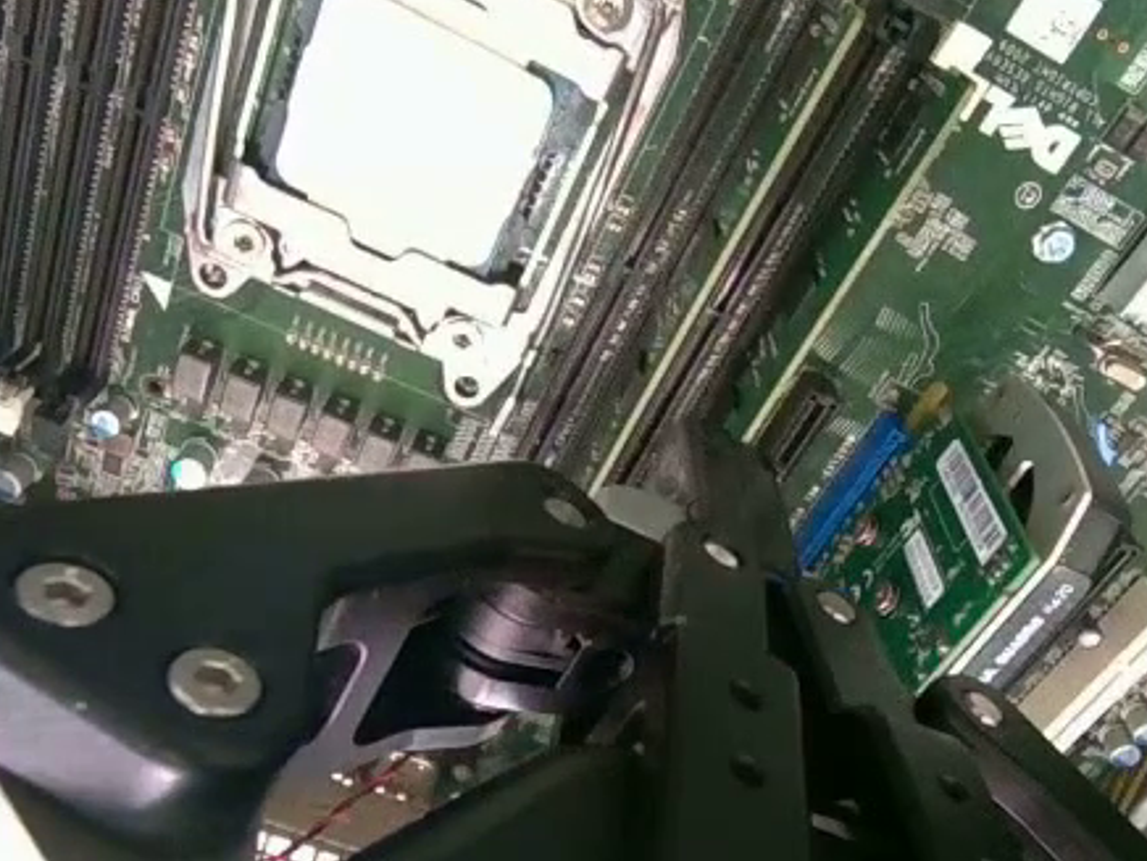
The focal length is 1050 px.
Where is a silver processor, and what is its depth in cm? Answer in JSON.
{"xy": [422, 127], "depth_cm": 18.9}
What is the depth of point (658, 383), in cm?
22.0
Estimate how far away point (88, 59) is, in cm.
18.8
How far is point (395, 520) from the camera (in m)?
0.100
